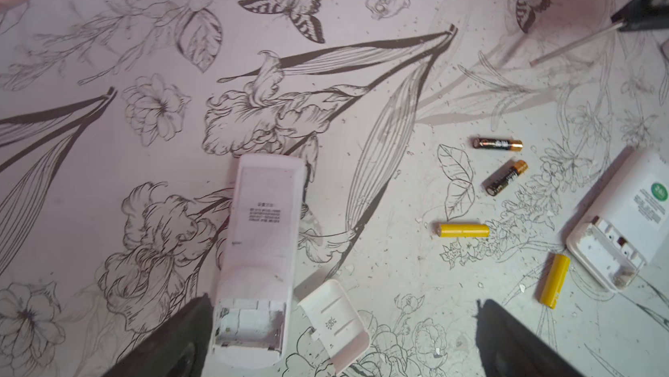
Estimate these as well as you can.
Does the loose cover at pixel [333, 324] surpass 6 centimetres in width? No
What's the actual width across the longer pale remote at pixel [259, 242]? About 5.5 centimetres, judging by the image.
